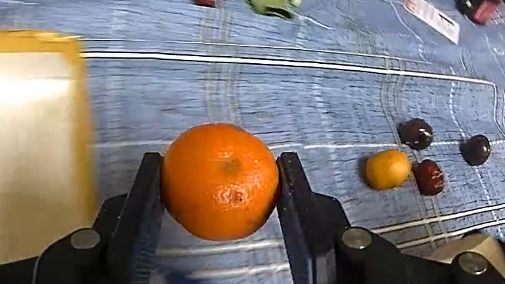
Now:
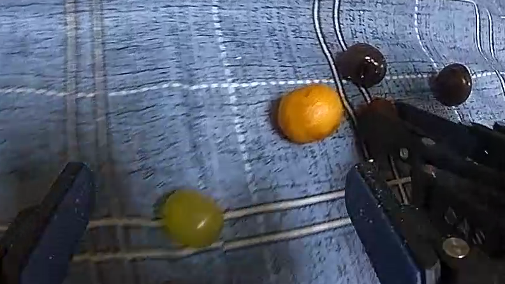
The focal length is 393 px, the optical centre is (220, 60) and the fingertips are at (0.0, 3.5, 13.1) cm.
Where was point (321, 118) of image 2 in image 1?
[393, 173]
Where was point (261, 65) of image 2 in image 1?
[350, 131]
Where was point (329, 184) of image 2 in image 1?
[396, 218]
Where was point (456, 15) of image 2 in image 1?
[480, 95]
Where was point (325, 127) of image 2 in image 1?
[396, 180]
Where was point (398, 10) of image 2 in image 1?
[439, 91]
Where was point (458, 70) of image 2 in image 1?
[480, 139]
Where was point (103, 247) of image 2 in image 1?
[260, 262]
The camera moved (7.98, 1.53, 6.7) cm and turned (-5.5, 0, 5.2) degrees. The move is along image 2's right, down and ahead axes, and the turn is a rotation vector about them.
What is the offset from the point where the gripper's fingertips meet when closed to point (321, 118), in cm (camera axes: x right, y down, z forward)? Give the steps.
Match in image 1: (393, 173)
Lens distortion: too large to triangulate
Depth by eye: about 18.1 cm
Right of the camera: about 4.8 cm
Down from the camera: about 2.8 cm
From the fingertips = (right, down, depth) - fingertips = (4.8, 2.8, 18.1) - (0.0, 3.5, 13.1) = (4.8, -0.7, 5.0) cm
Between the fingers? no
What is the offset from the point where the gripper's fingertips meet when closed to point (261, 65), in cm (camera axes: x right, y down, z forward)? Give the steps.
Match in image 1: (350, 131)
Lens distortion: too large to triangulate
Depth by eye: about 22.5 cm
Right of the camera = (x - centre x) * depth / focal length = (261 - 220) * 22.5 / 393 = 2.3 cm
Down from the camera = (y - centre y) * depth / focal length = (65 - 60) * 22.5 / 393 = 0.3 cm
From the fingertips = (right, down, depth) - fingertips = (2.3, 0.3, 22.5) - (0.0, 3.5, 13.1) = (2.3, -3.2, 9.4) cm
Between the fingers? no
